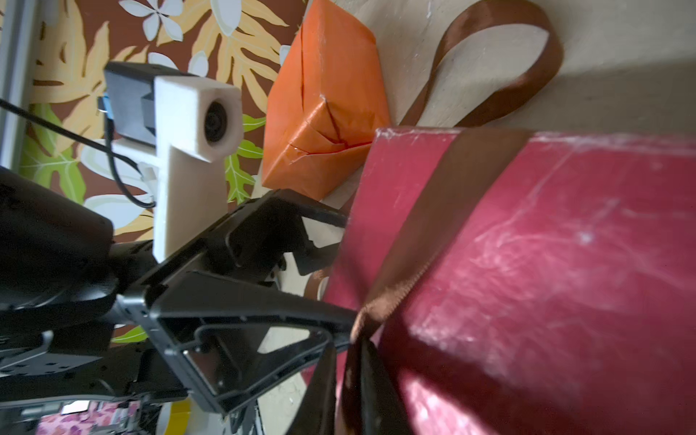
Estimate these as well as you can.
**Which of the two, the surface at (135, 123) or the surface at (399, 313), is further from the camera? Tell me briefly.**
The surface at (135, 123), I'd say.

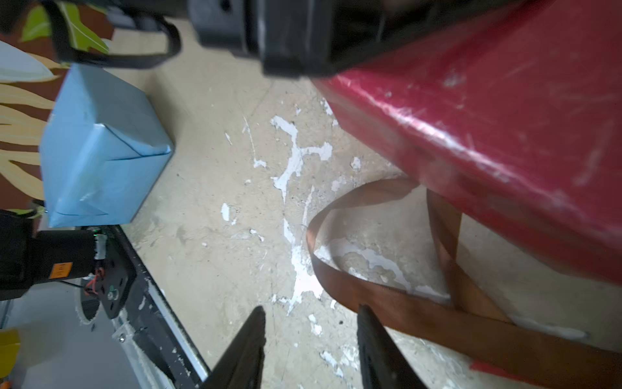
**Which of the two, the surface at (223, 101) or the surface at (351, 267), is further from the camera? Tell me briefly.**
The surface at (223, 101), I'd say.

